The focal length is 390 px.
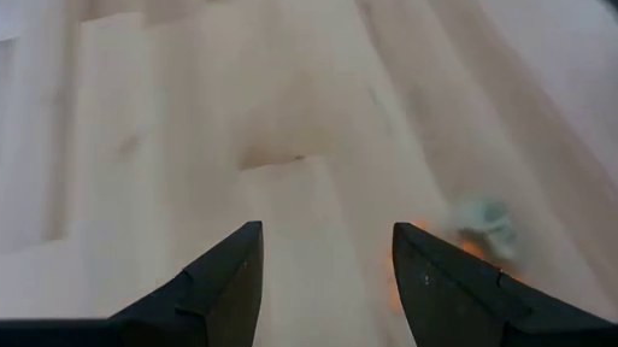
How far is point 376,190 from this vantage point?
0.605 feet

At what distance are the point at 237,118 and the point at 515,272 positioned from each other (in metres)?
0.15

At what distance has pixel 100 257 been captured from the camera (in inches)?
6.90

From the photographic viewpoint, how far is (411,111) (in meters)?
0.20

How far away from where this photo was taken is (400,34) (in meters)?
0.23

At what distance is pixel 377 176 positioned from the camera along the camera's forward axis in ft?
0.62

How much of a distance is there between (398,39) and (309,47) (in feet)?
0.17

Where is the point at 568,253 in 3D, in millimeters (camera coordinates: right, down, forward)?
(109, 34, 167)

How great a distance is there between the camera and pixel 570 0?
0.779ft

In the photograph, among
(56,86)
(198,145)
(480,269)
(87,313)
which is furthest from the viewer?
(56,86)

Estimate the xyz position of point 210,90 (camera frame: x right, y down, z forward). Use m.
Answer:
(-0.056, -0.047, 0.219)

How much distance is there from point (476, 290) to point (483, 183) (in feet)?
0.42

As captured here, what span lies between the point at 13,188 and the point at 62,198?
0.096 feet

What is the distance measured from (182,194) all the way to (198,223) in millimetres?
18

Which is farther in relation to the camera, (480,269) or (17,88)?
(17,88)

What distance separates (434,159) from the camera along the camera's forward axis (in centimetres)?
19.1

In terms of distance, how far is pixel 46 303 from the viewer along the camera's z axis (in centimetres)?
16.6

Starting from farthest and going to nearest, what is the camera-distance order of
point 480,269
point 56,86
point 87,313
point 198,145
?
1. point 56,86
2. point 198,145
3. point 87,313
4. point 480,269

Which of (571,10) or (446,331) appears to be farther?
(571,10)

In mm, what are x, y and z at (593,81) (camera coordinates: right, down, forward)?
(149, -48, 208)

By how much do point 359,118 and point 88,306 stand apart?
155 mm

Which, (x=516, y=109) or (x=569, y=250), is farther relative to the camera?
(x=516, y=109)

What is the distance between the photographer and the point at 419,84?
0.21 m
